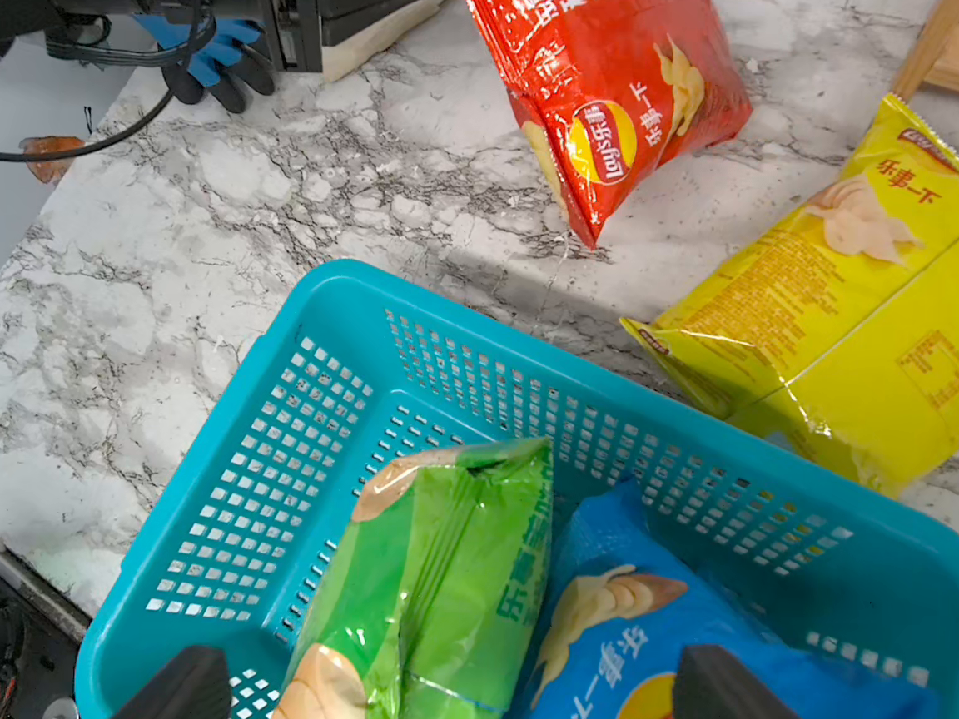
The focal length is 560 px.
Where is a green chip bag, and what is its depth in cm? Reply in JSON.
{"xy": [429, 599], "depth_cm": 17.2}
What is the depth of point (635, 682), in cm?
14.9
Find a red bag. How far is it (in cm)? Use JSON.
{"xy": [595, 12], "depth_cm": 26.3}
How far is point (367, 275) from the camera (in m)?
0.321
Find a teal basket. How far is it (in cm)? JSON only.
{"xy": [379, 374], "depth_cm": 39.1}
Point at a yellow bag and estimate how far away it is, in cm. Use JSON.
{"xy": [901, 308], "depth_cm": 28.4}
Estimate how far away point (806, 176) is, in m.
0.389
